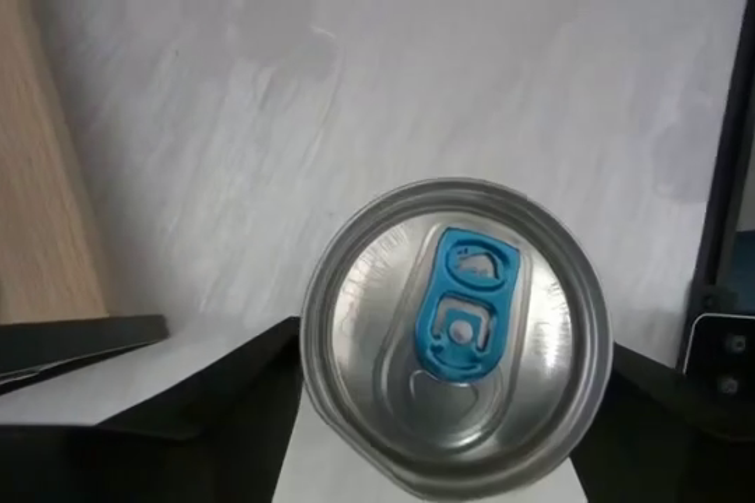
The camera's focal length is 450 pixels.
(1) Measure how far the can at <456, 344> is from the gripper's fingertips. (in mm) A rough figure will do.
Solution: I estimate 35 millimeters.
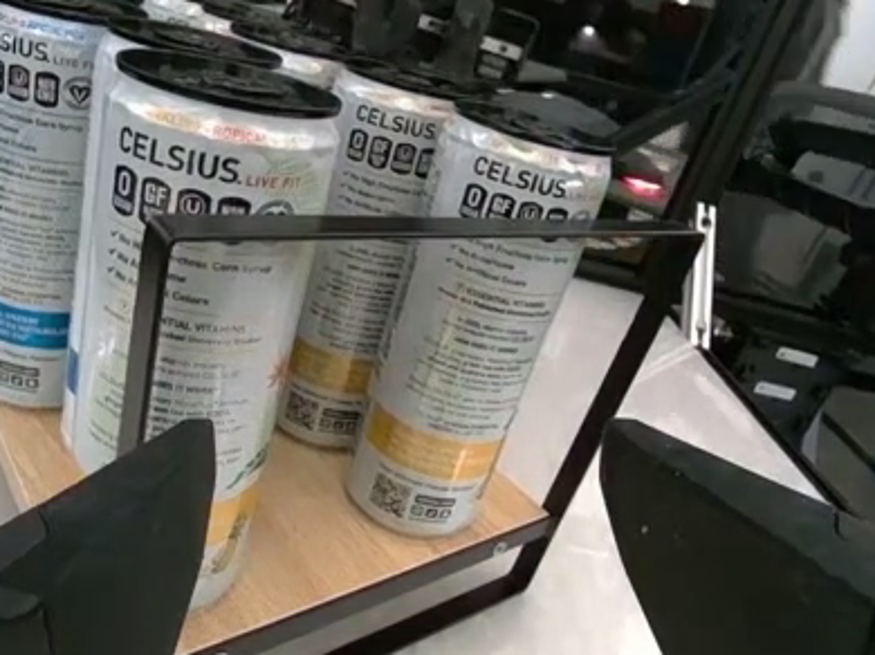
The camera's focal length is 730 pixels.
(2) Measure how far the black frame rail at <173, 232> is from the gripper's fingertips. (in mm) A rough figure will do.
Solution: I estimate 64 millimeters.
